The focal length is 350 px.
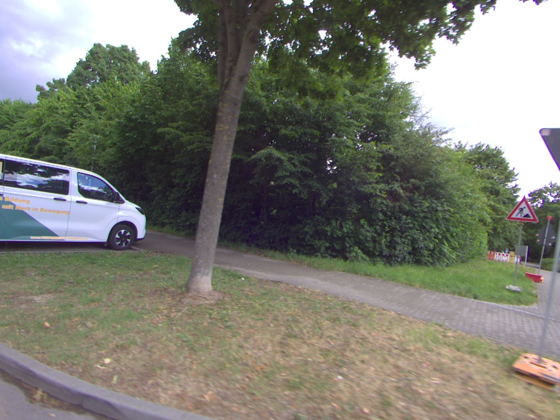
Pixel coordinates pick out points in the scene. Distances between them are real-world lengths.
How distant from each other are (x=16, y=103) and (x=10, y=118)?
32.5 feet

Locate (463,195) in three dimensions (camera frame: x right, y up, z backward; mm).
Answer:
(6993, 534, -12891)

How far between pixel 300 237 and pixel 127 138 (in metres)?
8.23

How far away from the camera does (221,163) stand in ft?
16.9

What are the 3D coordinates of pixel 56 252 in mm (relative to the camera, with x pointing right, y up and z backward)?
(-5143, -938, -8139)

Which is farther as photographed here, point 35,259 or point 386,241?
point 386,241

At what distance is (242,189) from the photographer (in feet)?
45.5

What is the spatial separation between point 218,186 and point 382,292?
4.54m

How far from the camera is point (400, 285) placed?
8.62 m

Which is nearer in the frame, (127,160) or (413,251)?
(413,251)

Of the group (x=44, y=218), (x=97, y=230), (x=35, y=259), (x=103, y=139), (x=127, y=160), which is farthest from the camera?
(x=103, y=139)

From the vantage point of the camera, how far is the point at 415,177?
12.6 m

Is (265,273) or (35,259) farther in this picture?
(265,273)

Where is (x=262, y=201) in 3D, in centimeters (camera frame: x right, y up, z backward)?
(-72, 33, -1473)

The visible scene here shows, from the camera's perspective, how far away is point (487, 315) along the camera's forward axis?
21.9 ft

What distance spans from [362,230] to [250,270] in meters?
4.95

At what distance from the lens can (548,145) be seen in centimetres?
427

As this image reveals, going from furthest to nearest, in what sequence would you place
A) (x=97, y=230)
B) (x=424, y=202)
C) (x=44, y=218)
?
1. (x=424, y=202)
2. (x=97, y=230)
3. (x=44, y=218)

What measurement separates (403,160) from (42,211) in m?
10.1

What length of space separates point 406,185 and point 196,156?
8.02m

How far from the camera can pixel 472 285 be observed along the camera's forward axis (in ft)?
29.9

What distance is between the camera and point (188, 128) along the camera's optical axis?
44.8 ft

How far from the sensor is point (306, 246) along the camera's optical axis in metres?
12.8
